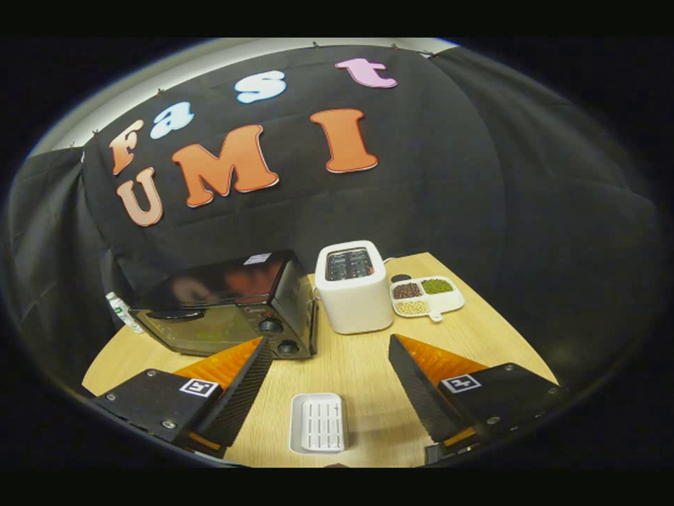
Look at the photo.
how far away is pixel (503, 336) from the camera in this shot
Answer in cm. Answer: about 28.4 cm
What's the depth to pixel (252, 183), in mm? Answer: about 627 mm
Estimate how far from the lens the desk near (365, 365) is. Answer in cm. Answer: about 32.0 cm
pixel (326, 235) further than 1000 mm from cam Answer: no
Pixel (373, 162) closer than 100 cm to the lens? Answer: yes
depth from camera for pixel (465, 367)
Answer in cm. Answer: about 8.5 cm
